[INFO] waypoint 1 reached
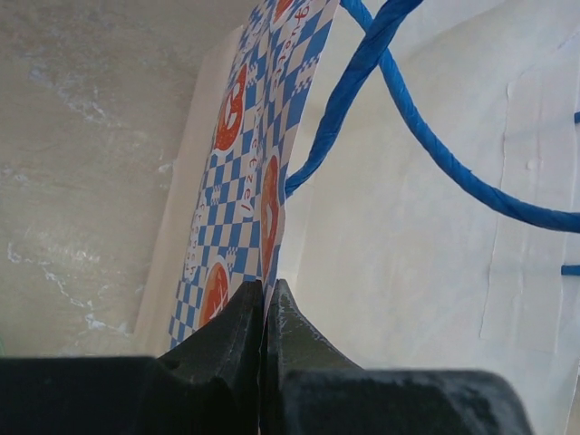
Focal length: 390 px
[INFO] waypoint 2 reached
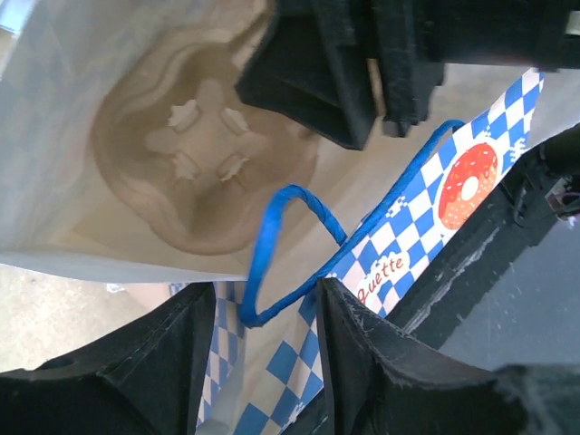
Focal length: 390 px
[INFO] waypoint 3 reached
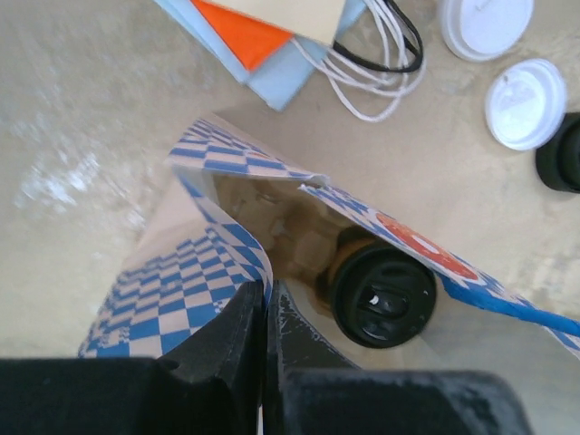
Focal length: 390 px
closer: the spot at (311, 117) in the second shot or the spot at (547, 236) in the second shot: the spot at (311, 117) in the second shot
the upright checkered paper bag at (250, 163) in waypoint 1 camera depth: 0.16 metres
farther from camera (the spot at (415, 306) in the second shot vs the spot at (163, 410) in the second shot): the spot at (415, 306) in the second shot
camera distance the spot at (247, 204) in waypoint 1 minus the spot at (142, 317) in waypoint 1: -0.20 metres
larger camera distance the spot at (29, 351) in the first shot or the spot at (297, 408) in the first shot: the spot at (29, 351) in the first shot
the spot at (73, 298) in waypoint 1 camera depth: 0.34 metres
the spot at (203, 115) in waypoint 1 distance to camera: 0.39 metres
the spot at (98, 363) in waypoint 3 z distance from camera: 0.03 metres
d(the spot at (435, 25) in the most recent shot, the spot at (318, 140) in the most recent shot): 0.16 metres
